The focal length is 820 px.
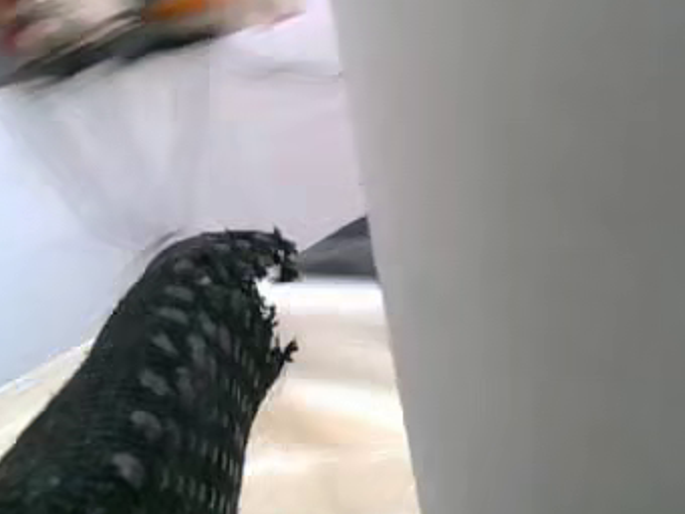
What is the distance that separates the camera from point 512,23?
1.68 inches

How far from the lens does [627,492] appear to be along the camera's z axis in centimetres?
5.3

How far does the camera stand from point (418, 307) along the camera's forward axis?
5.7 cm

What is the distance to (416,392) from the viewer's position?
6.1cm

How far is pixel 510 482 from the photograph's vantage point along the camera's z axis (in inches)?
2.22

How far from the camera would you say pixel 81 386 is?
2.77 inches

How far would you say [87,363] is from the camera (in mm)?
74

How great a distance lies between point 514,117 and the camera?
0.045m

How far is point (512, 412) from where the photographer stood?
0.055 m
